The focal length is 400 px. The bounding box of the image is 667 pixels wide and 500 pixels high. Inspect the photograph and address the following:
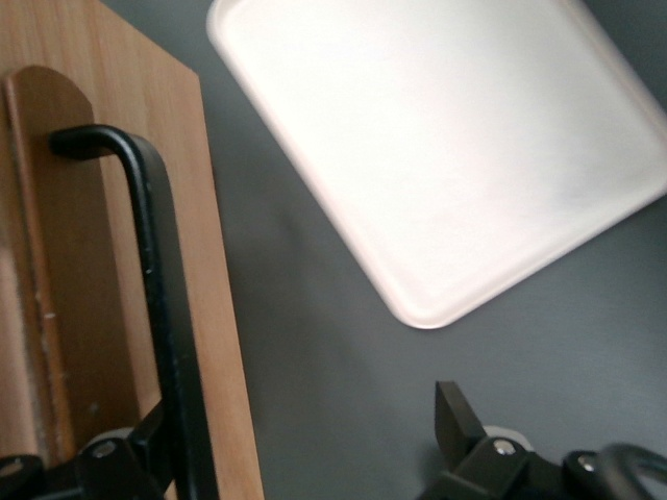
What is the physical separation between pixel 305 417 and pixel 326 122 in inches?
11.55

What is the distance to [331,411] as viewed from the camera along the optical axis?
0.401 meters

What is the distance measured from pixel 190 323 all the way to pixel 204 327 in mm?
108

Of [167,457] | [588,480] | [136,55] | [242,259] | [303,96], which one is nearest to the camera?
[588,480]

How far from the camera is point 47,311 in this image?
0.115 meters

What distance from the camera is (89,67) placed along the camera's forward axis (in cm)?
16.0

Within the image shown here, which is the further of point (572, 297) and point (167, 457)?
point (572, 297)

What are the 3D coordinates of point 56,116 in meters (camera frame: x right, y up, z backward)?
(-0.094, 0.045, -0.132)

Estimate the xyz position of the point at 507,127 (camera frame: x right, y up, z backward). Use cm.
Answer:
(14.9, 10.9, -35.4)

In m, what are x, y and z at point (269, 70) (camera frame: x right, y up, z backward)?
(-0.067, 0.175, -0.388)

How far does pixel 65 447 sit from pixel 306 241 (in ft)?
0.965

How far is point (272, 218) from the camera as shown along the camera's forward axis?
400 mm

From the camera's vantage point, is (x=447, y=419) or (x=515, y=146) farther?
(x=515, y=146)

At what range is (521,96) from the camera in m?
0.350

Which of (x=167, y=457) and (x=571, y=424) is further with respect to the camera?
(x=571, y=424)

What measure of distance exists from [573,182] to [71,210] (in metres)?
0.366

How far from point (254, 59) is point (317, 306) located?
0.249m

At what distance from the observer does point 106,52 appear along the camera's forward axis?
0.175 metres

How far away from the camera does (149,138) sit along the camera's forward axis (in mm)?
202

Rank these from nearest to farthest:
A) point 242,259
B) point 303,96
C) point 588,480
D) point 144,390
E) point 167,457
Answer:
point 588,480, point 167,457, point 144,390, point 303,96, point 242,259

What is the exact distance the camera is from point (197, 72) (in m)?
0.406

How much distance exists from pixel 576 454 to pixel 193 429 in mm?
102

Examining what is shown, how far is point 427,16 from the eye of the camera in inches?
14.16
